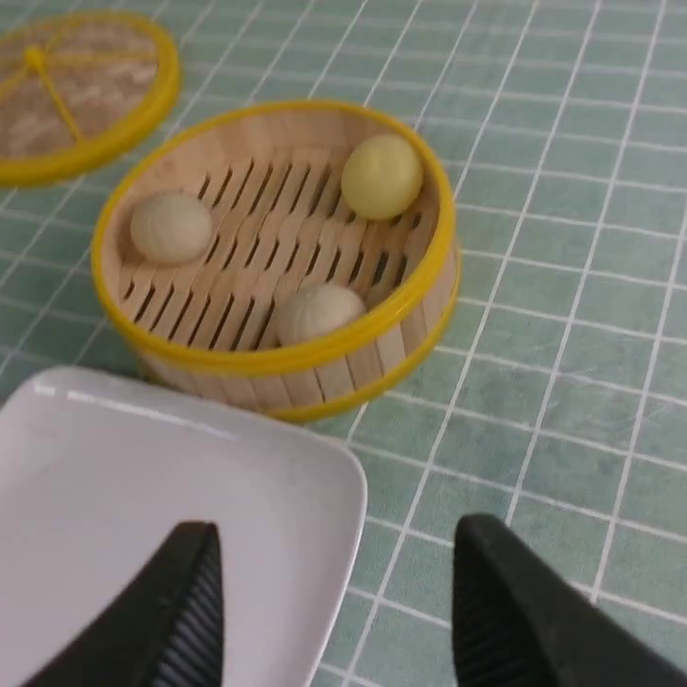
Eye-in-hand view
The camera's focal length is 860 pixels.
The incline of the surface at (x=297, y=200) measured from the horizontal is 0°.
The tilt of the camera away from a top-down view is 39°.
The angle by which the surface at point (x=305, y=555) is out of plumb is 78°.
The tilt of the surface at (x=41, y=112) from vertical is 82°.
